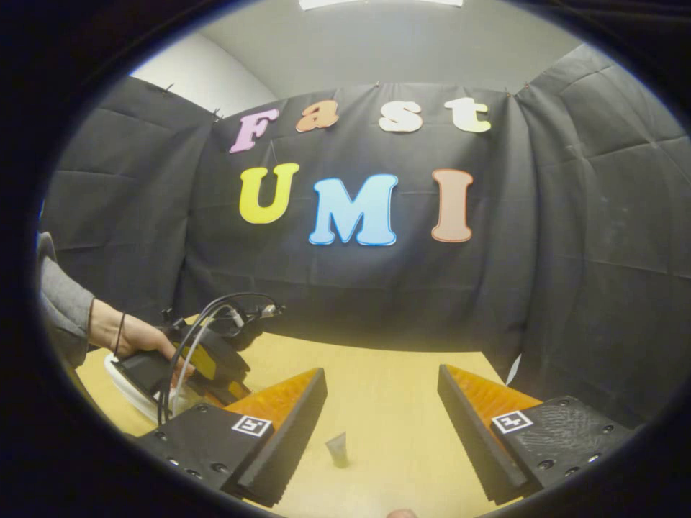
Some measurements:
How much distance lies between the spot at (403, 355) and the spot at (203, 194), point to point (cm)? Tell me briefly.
Around 118.2 cm, point to point.
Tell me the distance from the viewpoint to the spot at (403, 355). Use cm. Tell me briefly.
That's 64.2 cm.
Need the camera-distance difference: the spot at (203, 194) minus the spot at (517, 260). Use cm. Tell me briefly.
34.1 cm farther.
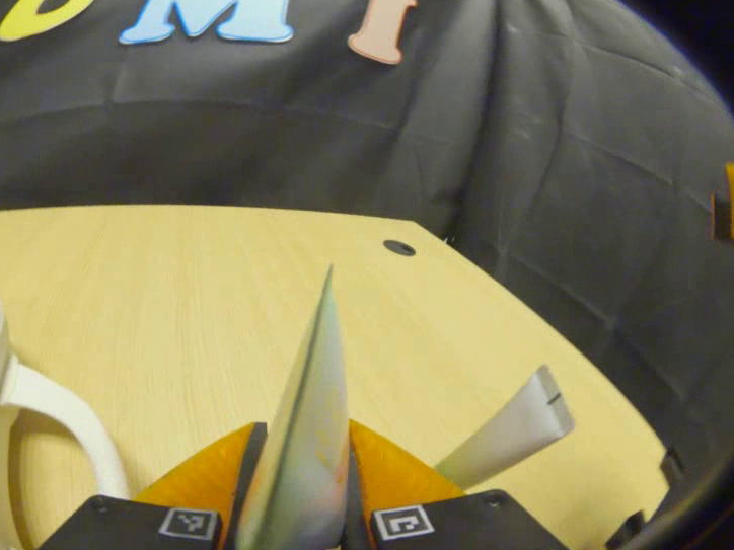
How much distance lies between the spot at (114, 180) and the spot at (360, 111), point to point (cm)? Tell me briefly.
Around 59.6 cm, point to point.
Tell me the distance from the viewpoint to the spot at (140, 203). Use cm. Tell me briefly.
That's 56.4 cm.
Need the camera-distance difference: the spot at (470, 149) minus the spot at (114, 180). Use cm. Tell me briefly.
35.8 cm farther.
